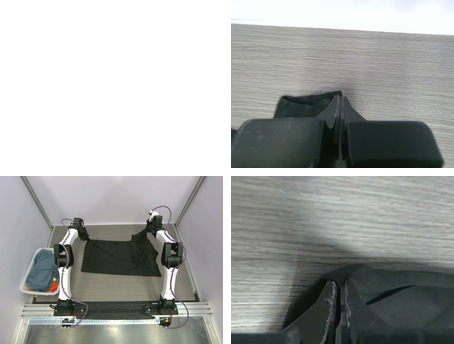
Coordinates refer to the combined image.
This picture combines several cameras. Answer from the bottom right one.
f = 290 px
(1) What's the distance between point column 354, row 278 and point column 445, row 197? (Unit: cm)
Solution: I'd say 7.8 cm.
(2) what depth is point column 450, row 226 at
(Unit: cm)
Solution: Somewhere near 19.2 cm.
(3) Let me know the depth of point column 319, row 208. (Unit: cm)
Solution: Roughly 15.3 cm.
(4) Which sits in front relative to the camera, point column 314, row 262 or point column 404, row 276?
Solution: That's point column 314, row 262.
(5) Give me the depth of point column 445, row 197. (Unit: cm)
Solution: The depth is 18.1 cm.
(6) What's the camera's distance to point column 354, row 278? (Unit: cm)
Solution: It's 17.5 cm away.
